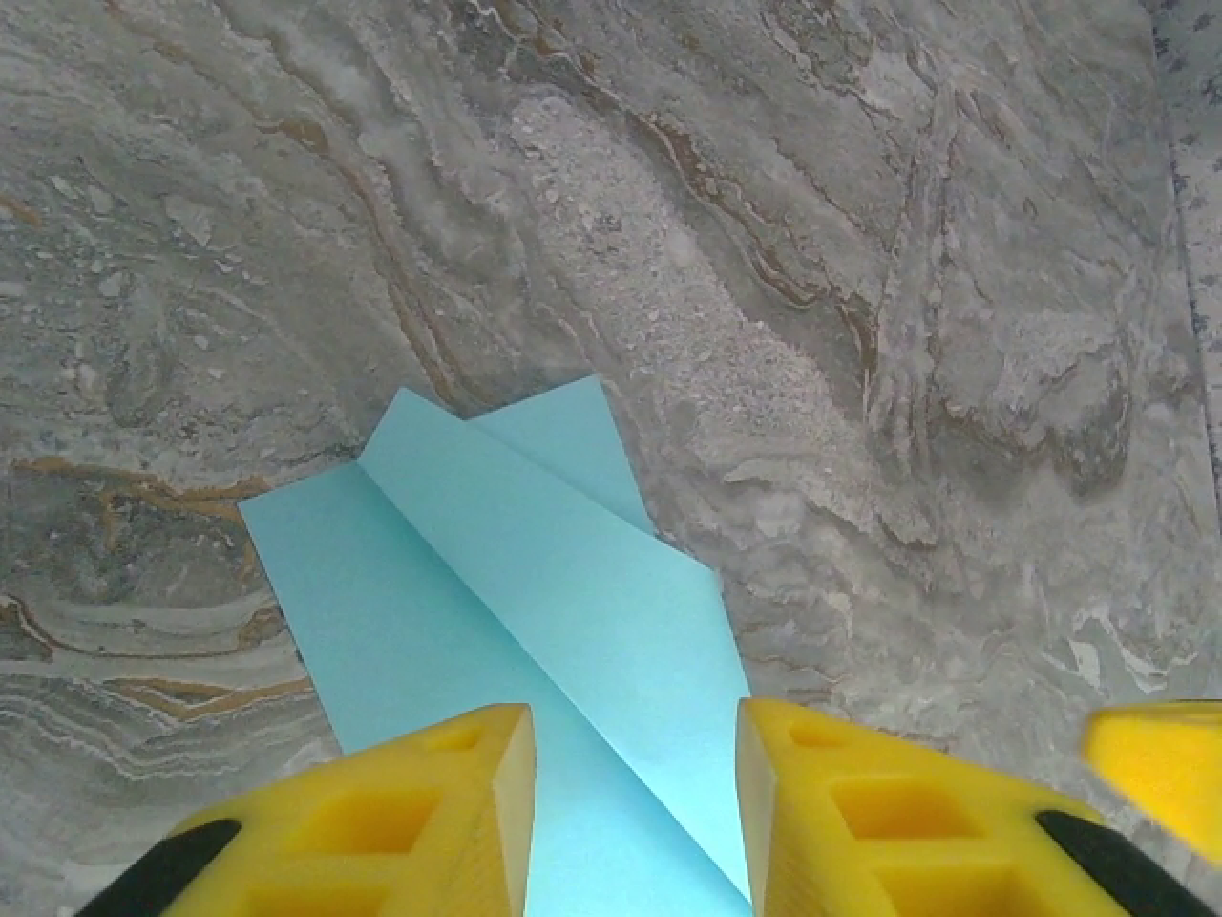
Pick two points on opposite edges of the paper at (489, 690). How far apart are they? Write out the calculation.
Physical span ≈ 9.8 cm
Edge pixels: (348, 750), (719, 593)
Apparent span = √((719 − 348)² + (750 − 593)²) = 403 px
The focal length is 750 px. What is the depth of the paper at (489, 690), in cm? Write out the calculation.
Distance = focal length × physical span ÷ apparent span = 750 × 9.8 ÷ 403 = 18.2 cm
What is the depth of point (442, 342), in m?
0.19
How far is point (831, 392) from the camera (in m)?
0.28
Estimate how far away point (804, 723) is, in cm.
8.3
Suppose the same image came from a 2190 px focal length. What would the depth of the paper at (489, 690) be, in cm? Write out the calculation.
Distance = focal length × physical span ÷ apparent span = 2190 × 9.8 ÷ 403 = 53.3 cm
